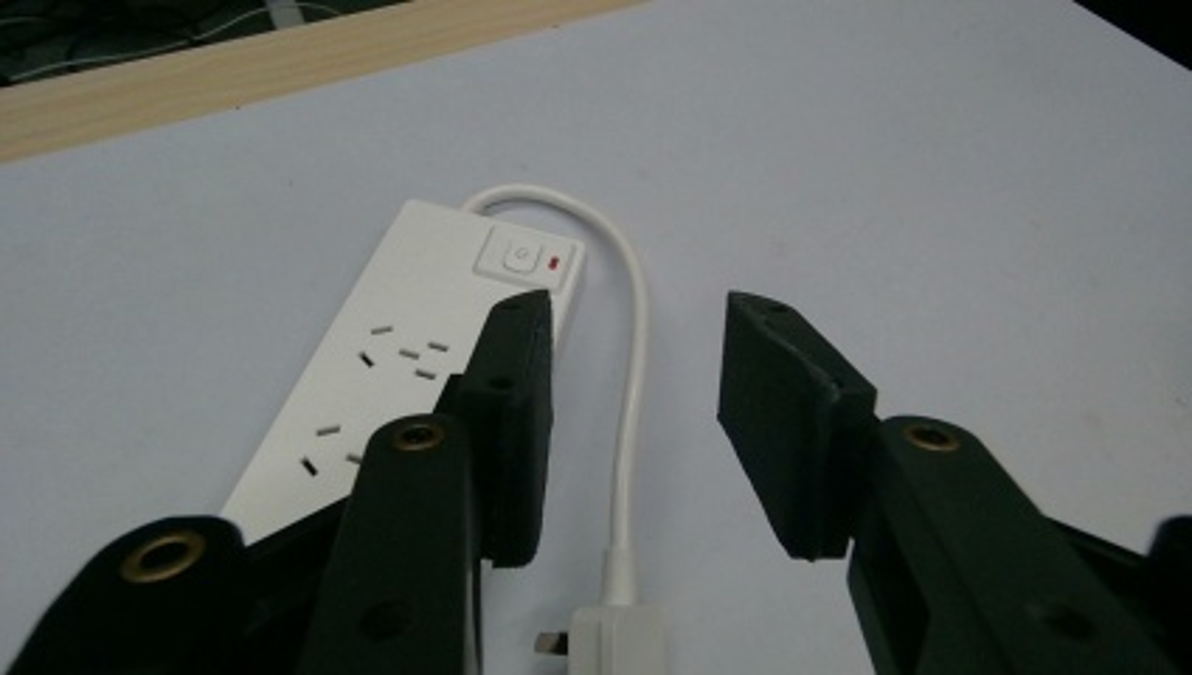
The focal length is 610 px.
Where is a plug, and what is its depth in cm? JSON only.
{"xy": [614, 642], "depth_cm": 17.2}
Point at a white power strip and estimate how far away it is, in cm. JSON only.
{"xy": [456, 260], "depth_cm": 25.7}
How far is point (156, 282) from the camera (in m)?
0.268
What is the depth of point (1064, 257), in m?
0.321
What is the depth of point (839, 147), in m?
0.353
